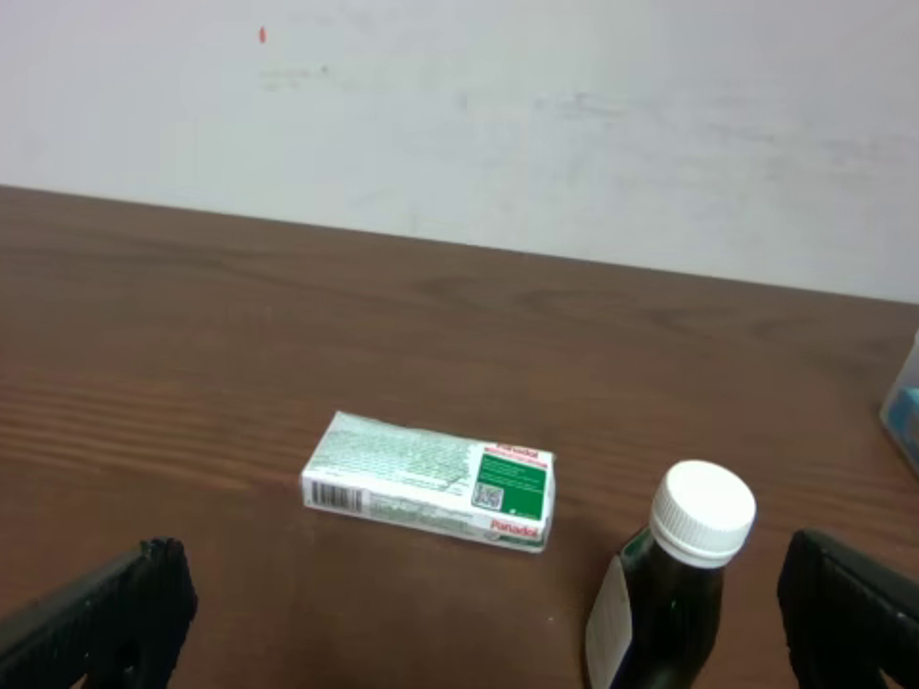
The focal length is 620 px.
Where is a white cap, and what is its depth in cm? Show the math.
Position in the image: (703, 513)
Endpoints: (686, 563), (718, 465)
Size in the image = sqrt((718 - 686)^2 + (563 - 465)^2) = 103 px
Actual size: about 3.4 cm
Distance = focal length * actual size / size in the image = 620 * 3.4 / 103 = 20.5 cm
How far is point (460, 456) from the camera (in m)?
0.319
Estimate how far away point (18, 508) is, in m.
0.294
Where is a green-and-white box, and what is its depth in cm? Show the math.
Position in the image: (422, 479)
Endpoints: (310, 458), (551, 504)
Size in the image = sqrt((551 - 310)^2 + (504 - 458)^2) = 245 px
Actual size: about 12.1 cm
Distance = focal length * actual size / size in the image = 620 * 12.1 / 245 = 30.6 cm
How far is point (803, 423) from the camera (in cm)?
43.0
